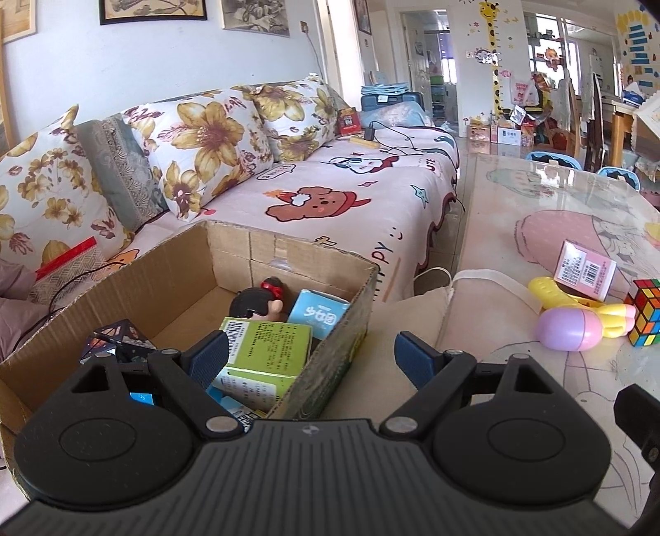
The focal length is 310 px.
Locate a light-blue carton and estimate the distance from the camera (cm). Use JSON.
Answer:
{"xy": [318, 313], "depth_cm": 21.6}

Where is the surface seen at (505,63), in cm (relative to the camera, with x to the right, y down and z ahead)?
(227.3, -234.1, 252.4)

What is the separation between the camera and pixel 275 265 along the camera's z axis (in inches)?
11.78

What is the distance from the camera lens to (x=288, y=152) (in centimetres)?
114.4

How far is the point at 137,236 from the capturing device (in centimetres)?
68.4

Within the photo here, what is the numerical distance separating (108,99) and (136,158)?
0.910 feet

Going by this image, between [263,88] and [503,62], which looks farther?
[503,62]

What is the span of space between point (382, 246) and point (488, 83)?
365.2 cm

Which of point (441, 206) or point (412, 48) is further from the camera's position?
point (412, 48)

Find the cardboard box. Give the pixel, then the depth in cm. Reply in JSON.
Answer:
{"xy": [173, 264], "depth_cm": 29.4}

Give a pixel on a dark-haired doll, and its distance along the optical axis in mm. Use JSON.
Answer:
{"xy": [258, 303], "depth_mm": 271}

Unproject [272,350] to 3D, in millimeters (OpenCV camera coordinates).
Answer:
(-25, 56, 185)

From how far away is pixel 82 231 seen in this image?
0.508 metres

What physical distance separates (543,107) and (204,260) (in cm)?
393.3

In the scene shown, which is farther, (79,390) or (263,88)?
(263,88)

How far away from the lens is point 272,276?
30.4cm

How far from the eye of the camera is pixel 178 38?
867mm

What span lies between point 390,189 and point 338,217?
19.4 cm

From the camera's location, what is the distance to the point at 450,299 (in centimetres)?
27.6

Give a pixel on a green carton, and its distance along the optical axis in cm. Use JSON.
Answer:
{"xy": [268, 342], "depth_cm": 19.0}

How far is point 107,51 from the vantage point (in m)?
0.645
